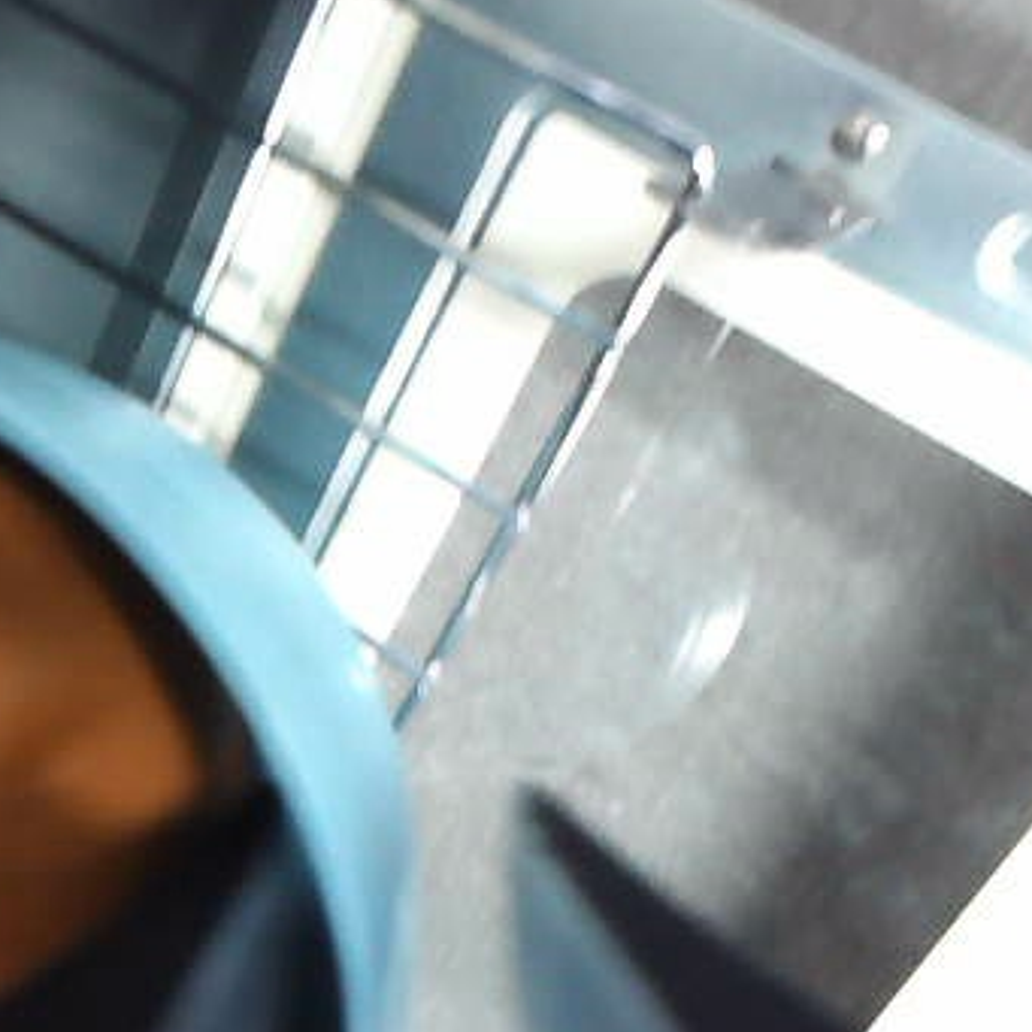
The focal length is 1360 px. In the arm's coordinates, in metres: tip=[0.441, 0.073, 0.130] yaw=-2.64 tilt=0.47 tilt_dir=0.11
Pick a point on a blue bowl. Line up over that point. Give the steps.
Blue bowl: pixel (331, 742)
Going straight down, the gripper lands at: (410, 815)
Error right in the picture ~ 0.001 m
Error up in the picture ~ 0.013 m
Picture right, in the arm's axes = (cos(yaw), sin(yaw)) = (cos(-2.64), sin(-2.64)) = (-0.877, -0.481)
Picture up, in the arm's axes = (-sin(yaw), cos(yaw)) = (0.481, -0.877)
Move = error right * picture right + error up * picture up = 0.001 * (-0.877, -0.481) + 0.013 * (0.481, -0.877) = (0.005, -0.012) m
Target = tip + move = (0.441, 0.073) + (0.005, -0.012) = (0.446, 0.061) m
Distance to move = sqrt(0.005**2 + (-0.012)**2) = 0.013 m
Lined up before moving (within 0.02 m)? 0.013 < 0.02, so yes
